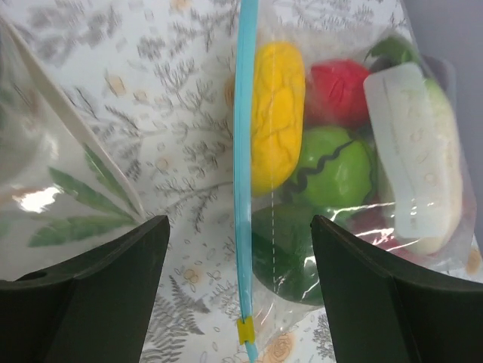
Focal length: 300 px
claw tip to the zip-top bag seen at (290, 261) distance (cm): 5.9
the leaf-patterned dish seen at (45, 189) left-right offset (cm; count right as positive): -13.2
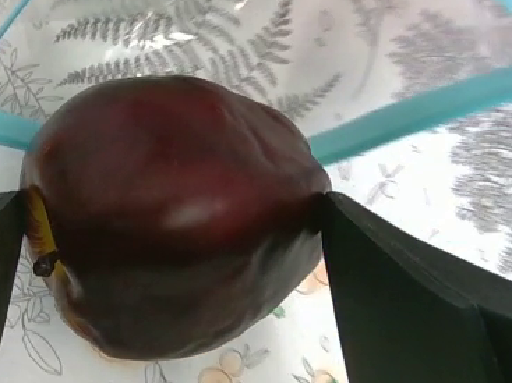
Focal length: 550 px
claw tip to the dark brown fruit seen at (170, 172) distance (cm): 3.2
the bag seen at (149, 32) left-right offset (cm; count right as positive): -1.0
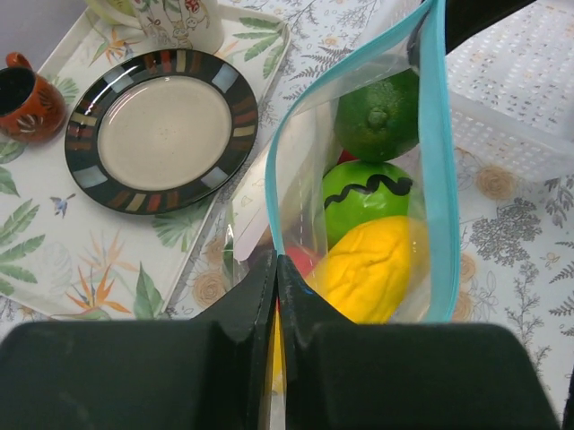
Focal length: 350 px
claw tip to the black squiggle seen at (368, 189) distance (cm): 10.1
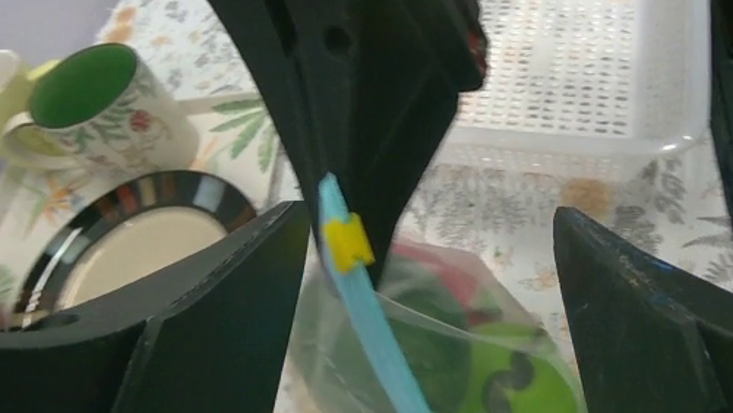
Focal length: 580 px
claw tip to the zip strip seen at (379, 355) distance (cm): 4.3
